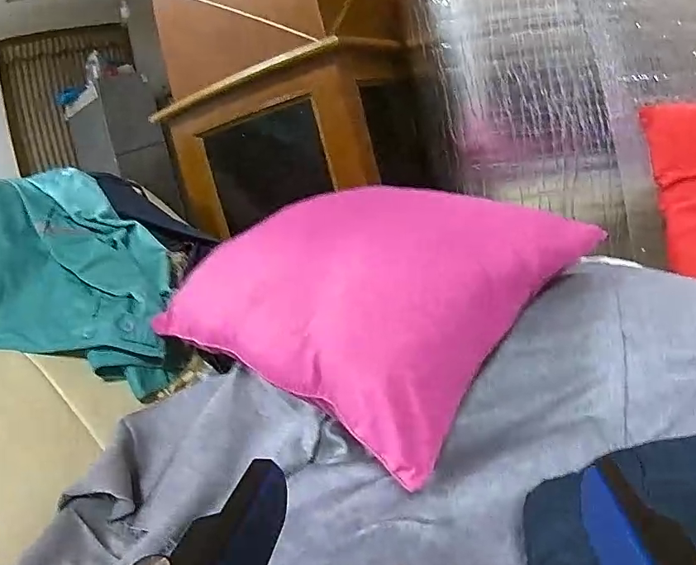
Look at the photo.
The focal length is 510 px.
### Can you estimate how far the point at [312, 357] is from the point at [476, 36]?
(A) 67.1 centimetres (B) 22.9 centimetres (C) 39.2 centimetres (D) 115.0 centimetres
A

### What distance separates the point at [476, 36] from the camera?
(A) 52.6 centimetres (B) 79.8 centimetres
B

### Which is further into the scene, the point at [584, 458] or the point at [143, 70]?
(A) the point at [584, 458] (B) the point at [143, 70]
B

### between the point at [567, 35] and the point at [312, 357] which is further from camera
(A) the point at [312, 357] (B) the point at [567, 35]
B

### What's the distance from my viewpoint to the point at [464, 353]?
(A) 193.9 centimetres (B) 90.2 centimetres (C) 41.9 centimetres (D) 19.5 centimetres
C

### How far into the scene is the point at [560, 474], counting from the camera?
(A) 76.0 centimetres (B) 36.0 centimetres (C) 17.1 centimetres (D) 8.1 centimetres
B

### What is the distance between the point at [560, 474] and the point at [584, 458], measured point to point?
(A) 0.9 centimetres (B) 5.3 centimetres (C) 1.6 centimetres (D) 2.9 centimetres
D

